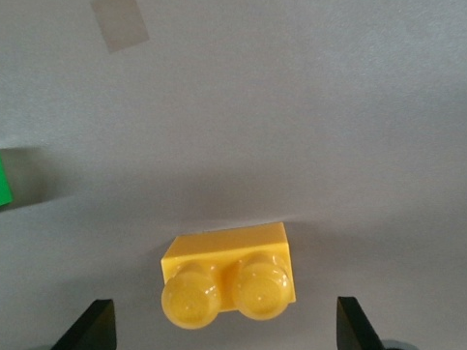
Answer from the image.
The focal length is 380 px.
To grasp the yellow block, the gripper must open about 6 cm.
From where the picture was taken, the yellow block is about 18 cm away.
